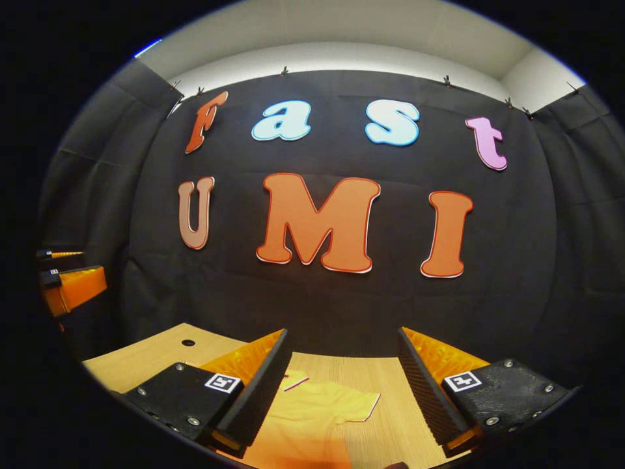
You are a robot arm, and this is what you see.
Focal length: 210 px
**Question:** For this image, determine the depth of the point at x=315, y=234. Use centimetres. A rough figure will do.
**Answer:** I'd estimate 61 centimeters.

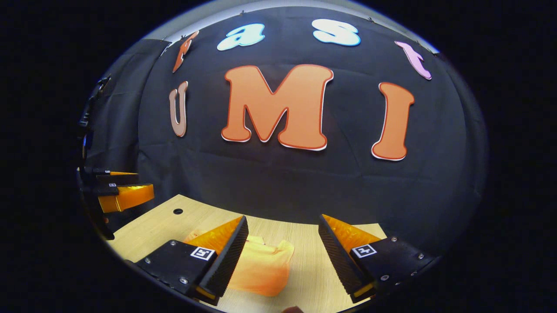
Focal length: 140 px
**Question:** For this image, determine the depth of the point at x=296, y=79. Use centimetres. A rough figure will do.
**Answer:** I'd estimate 35 centimeters.

